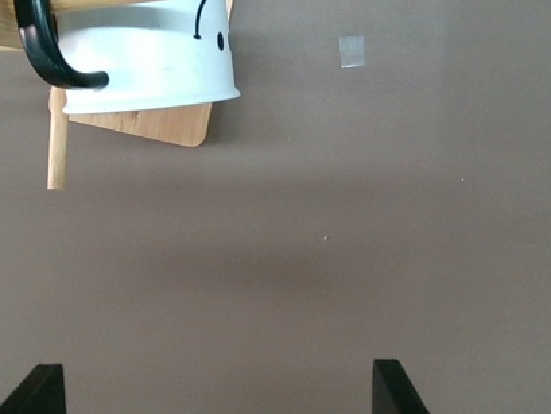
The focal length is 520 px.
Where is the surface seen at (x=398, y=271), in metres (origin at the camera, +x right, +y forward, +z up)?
(0.129, 0.563, -0.068)

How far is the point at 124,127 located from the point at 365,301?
0.31 m

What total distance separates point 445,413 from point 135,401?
0.35m

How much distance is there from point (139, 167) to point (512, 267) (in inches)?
15.99

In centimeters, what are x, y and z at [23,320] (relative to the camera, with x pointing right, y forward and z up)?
(-27.6, 56.7, -12.4)

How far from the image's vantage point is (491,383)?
23.33 inches

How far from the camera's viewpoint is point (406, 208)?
0.55m

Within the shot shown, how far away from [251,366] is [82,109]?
0.41 m

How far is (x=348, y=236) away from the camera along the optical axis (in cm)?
55.3

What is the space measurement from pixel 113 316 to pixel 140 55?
399mm

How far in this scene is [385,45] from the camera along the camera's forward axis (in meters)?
0.51

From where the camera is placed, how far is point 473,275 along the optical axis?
0.57 metres

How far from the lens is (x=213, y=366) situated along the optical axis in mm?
582

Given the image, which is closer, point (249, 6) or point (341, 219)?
point (249, 6)

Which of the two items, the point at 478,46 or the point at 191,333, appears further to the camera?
the point at 191,333

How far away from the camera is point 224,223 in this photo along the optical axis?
0.55 m

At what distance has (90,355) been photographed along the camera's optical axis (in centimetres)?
57.7

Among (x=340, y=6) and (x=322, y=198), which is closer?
(x=340, y=6)

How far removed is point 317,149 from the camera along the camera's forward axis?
53.3 cm

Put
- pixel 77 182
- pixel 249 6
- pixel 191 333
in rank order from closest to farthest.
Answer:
pixel 249 6 < pixel 77 182 < pixel 191 333

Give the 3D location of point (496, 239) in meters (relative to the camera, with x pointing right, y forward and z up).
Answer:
(0.231, 0.557, -0.033)

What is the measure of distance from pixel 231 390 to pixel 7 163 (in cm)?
34.3

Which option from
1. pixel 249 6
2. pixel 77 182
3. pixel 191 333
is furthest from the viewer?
pixel 191 333
